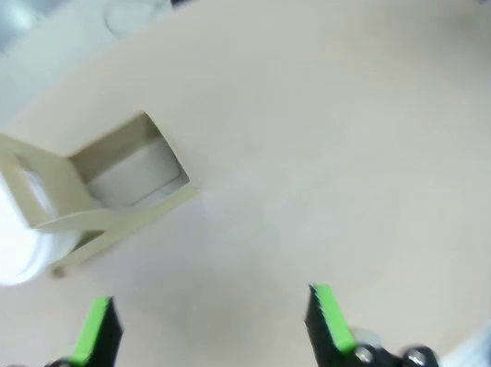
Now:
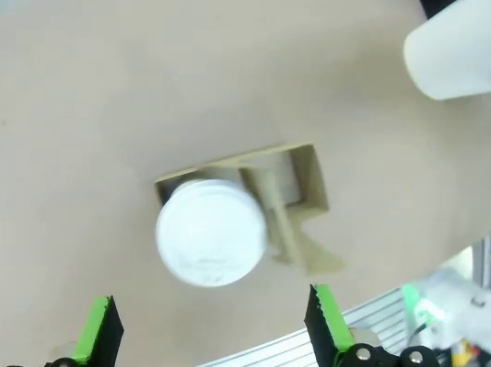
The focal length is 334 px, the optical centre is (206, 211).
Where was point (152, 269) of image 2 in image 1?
hidden
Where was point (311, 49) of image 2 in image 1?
[405, 49]
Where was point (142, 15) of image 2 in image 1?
[244, 43]
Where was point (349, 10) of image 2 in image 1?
[418, 8]
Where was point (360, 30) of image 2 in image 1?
[433, 24]
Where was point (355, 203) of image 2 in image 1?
[486, 187]
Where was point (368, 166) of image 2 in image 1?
[485, 148]
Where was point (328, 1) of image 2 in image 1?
[398, 3]
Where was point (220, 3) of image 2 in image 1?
[313, 21]
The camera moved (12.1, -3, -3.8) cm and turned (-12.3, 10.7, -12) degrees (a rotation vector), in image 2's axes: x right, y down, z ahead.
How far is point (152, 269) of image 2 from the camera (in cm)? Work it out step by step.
In image 1: hidden, so can't triangulate
Depth by eye ≈ 44.3 cm
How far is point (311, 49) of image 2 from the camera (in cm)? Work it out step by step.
In image 1: (405, 49)
Lens distortion: too large to triangulate
Depth by eye ≈ 42.6 cm
